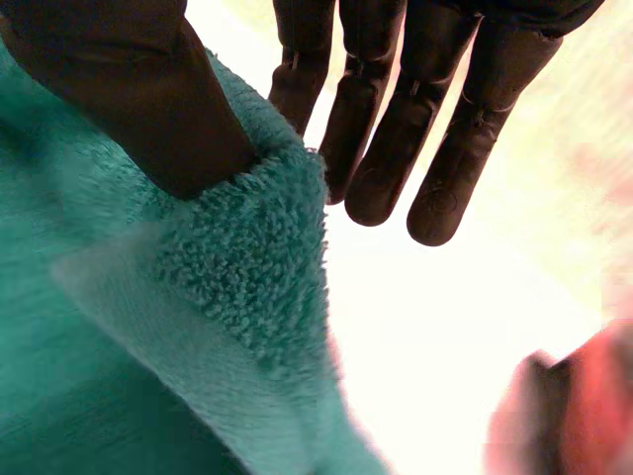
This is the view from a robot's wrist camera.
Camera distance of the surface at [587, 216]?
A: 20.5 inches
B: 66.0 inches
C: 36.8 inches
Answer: A
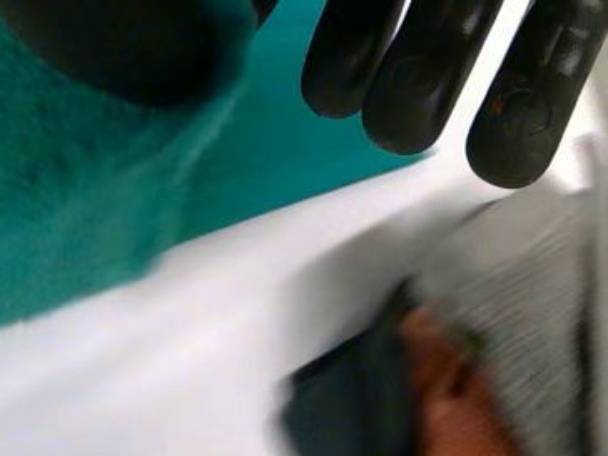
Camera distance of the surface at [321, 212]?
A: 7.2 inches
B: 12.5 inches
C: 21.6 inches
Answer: B
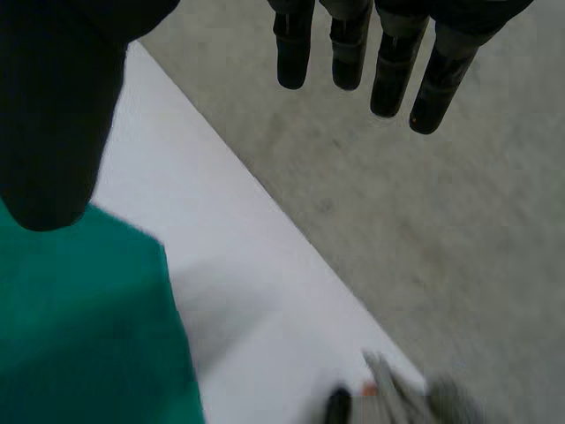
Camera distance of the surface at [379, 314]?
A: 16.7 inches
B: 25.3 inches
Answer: B
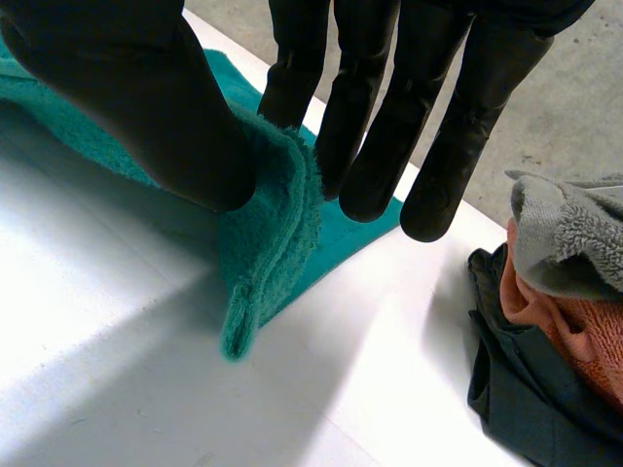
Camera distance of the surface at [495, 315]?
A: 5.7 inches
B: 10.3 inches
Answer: B
